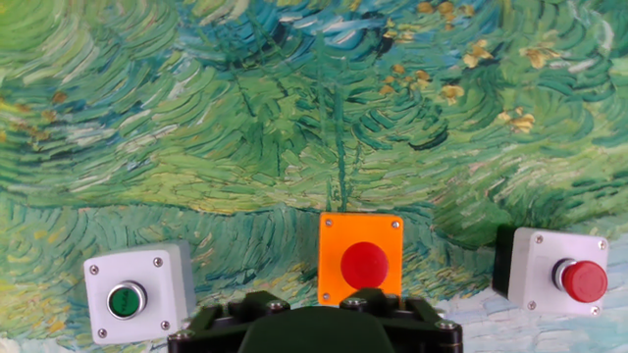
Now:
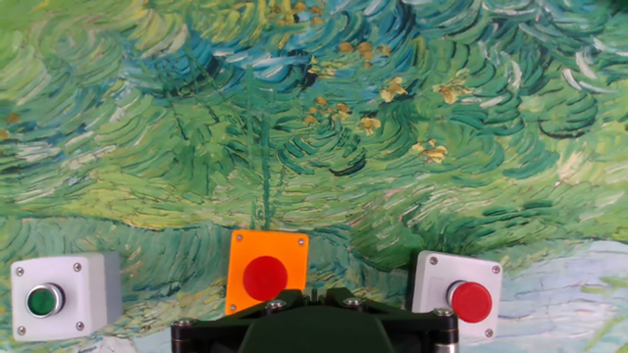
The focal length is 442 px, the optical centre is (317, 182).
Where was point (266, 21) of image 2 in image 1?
out of view
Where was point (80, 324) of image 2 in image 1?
[165, 323]
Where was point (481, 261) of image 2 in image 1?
[586, 237]
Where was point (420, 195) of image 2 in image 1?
[507, 168]
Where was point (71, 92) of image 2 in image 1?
[122, 66]
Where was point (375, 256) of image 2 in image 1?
[460, 234]
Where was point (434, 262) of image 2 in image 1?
[539, 241]
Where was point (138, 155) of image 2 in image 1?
[203, 134]
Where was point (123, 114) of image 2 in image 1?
[182, 89]
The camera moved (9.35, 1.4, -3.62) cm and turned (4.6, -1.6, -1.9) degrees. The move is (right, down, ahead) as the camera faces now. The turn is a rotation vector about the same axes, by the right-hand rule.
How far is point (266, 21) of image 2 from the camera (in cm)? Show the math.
Match in image 1: out of view, so can't triangulate
Depth by eye ≈ 49.6 cm
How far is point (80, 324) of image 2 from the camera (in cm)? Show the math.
Match in image 1: (165, 323)
Lens distortion: small
Without the rotation = (165, 323) rotated by (-4.6, 1.6, 1.9) degrees = (169, 357)
Parallax in x = 169 - 80 = 89 px
Pixels from centre = 169 - 317 = -148 px
Depth = (focal length × move right - pixels from centre × move ahead) / parallax = (442 × 9.35 - (-148) × (-3.62)) / 89 = (4132.7 - 535.76) / 89 = 3596.94 / 89 = 40.4 cm
